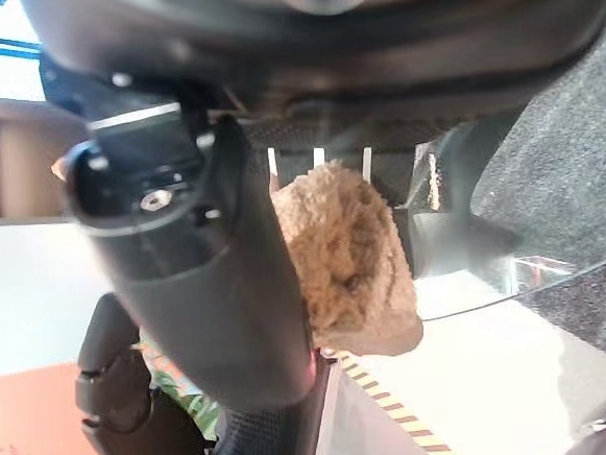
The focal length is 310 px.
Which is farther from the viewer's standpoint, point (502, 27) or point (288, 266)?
point (288, 266)

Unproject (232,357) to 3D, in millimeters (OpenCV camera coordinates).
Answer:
(-17, 31, 76)

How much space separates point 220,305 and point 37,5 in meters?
0.055

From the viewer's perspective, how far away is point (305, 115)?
0.218 feet

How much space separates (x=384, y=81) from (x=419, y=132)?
28mm

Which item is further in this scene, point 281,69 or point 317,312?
point 317,312

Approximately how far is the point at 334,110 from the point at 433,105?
0.067 feet

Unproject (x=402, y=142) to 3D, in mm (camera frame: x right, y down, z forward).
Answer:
(27, -23, 87)

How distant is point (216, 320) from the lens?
68mm

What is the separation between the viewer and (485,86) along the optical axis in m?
0.057

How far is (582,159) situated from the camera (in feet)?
1.947

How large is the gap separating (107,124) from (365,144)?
6.0cm

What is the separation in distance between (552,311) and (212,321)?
0.882 m

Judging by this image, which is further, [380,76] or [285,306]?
[285,306]

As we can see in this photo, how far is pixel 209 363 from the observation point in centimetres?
7.5

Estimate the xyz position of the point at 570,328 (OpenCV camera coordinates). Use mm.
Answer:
(586, 221, 671)

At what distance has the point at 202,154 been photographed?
2.29 inches

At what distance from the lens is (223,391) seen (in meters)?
0.083

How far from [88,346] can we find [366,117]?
17.9cm

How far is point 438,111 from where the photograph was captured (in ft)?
0.219

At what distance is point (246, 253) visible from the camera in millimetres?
67
